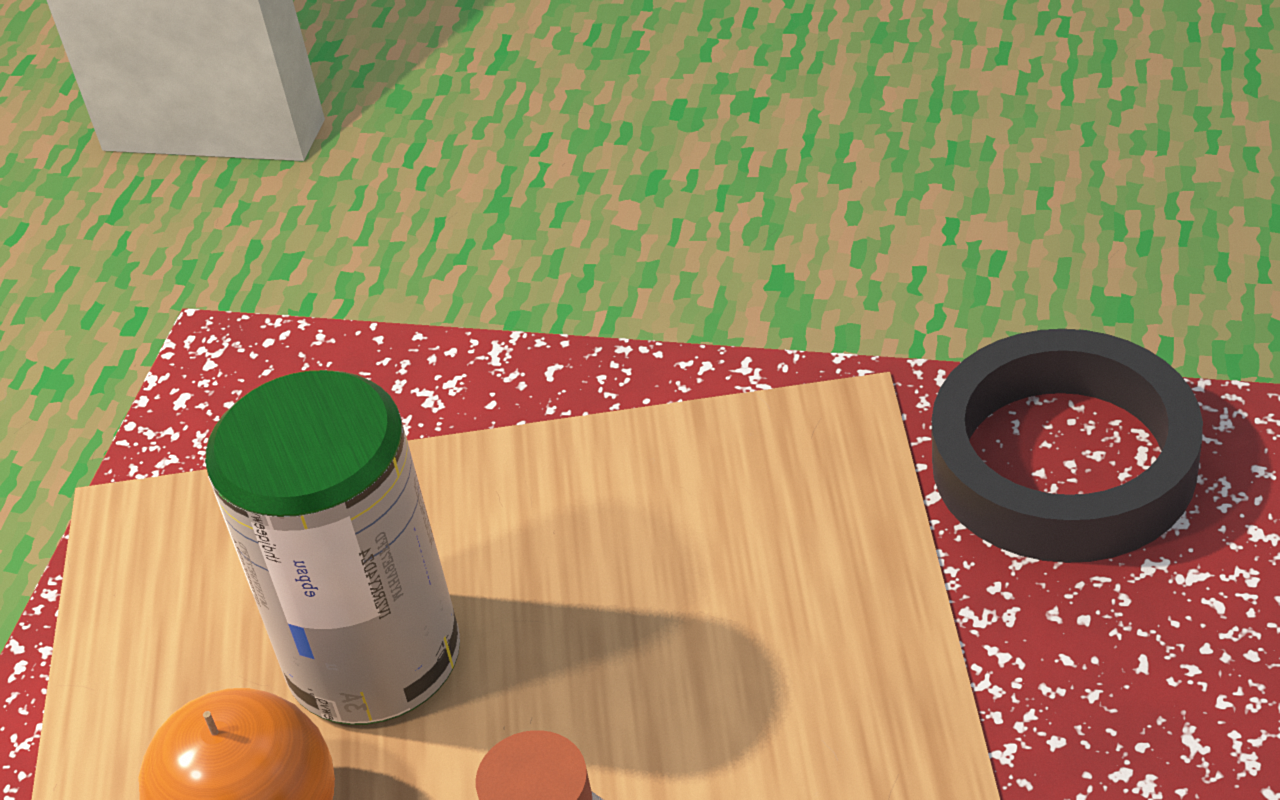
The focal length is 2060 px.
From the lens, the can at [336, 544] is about sixty-seven centimetres away.
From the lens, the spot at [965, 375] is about eighty-one centimetres away.
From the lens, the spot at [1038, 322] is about two hundred seventeen centimetres away.
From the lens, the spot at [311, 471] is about sixty-seven centimetres away.
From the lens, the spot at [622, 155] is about two hundred forty-four centimetres away.
